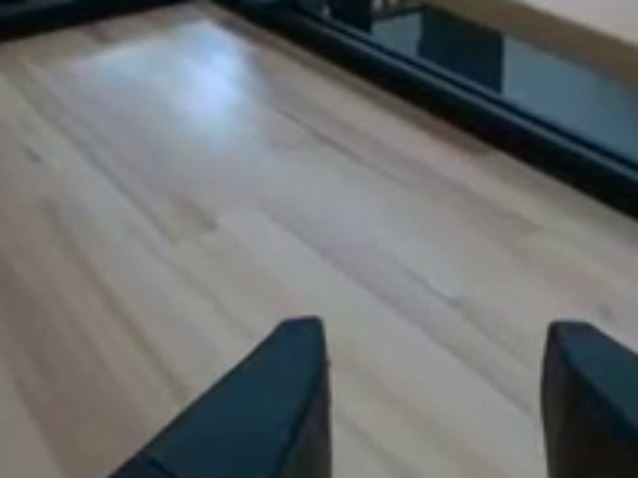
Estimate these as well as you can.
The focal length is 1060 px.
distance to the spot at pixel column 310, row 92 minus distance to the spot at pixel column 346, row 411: 25 cm.
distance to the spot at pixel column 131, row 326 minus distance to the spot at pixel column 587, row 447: 32 cm.
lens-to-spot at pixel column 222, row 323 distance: 41 cm.
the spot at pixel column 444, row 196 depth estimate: 49 cm.
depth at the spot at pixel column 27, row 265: 46 cm.
